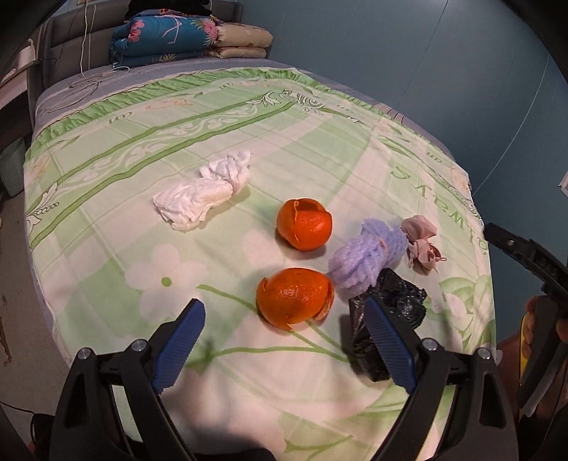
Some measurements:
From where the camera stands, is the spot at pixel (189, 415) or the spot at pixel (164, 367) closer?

The spot at pixel (164, 367).

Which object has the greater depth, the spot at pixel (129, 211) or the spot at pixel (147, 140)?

The spot at pixel (147, 140).

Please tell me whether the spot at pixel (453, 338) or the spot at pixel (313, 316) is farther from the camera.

The spot at pixel (453, 338).

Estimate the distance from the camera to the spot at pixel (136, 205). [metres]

Around 0.192 m.

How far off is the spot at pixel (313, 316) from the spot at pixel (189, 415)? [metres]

Around 0.121 m.

